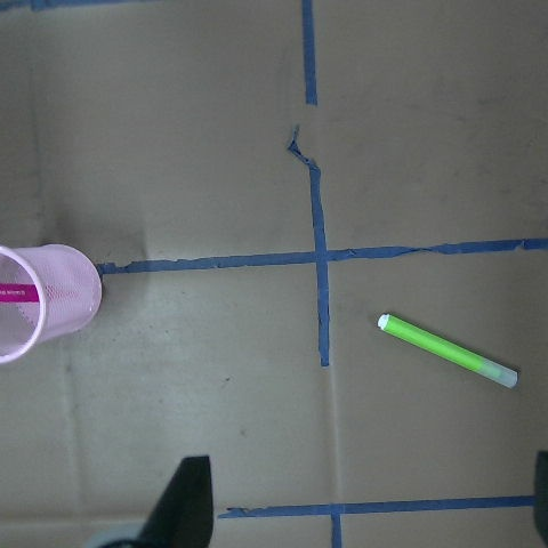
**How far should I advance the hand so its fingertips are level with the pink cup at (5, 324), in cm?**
30 cm

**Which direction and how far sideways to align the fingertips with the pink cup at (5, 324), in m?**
0.29 m to the left

